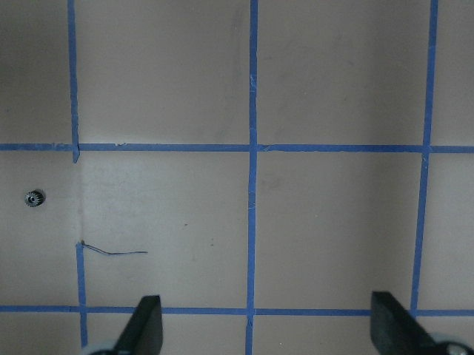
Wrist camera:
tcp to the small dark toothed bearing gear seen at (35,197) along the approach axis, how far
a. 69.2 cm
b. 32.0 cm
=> b
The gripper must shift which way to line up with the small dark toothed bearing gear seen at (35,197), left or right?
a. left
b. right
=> a
